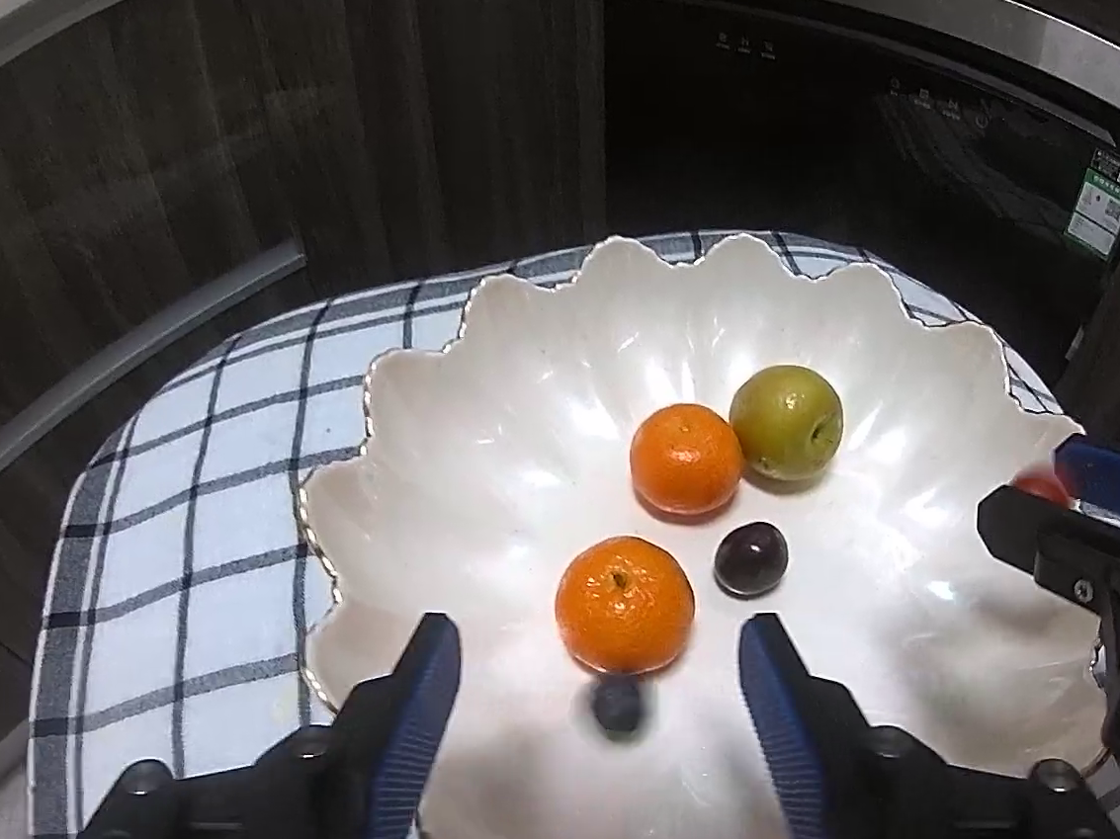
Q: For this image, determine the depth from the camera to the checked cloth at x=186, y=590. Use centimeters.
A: 22.4 cm
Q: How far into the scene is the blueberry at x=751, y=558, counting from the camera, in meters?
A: 0.209 m
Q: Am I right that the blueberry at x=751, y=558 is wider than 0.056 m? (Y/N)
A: N
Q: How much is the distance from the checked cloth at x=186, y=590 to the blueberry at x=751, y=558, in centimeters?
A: 24.1 cm
